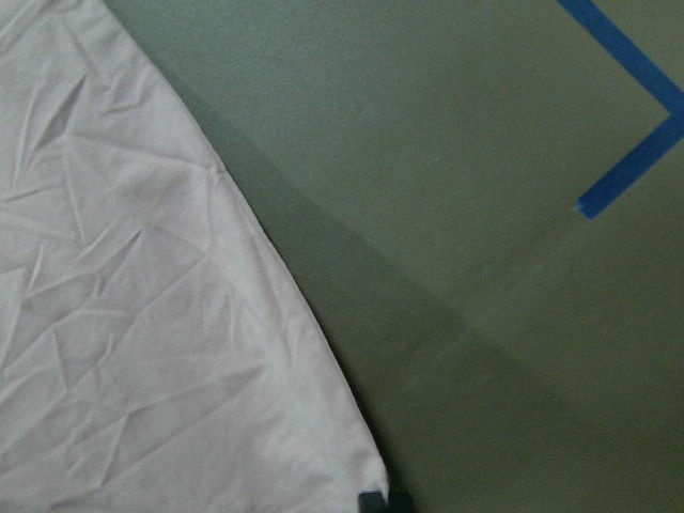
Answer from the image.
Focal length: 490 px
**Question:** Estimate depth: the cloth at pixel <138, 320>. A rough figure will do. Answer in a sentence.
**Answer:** It's 211 millimeters away.

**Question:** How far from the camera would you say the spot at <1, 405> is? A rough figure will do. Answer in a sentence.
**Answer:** It's 213 millimeters away.

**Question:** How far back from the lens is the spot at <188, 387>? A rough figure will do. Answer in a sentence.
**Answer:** I'd estimate 207 millimeters.

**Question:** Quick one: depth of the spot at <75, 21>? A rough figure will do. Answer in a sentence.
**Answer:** Its depth is about 225 millimeters.

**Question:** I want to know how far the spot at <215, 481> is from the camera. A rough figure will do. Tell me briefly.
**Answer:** Estimated at 203 millimeters.

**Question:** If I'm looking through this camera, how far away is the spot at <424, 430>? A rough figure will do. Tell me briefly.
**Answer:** About 198 millimeters from the camera.

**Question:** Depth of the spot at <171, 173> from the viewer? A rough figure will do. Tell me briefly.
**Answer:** Estimated at 215 millimeters.

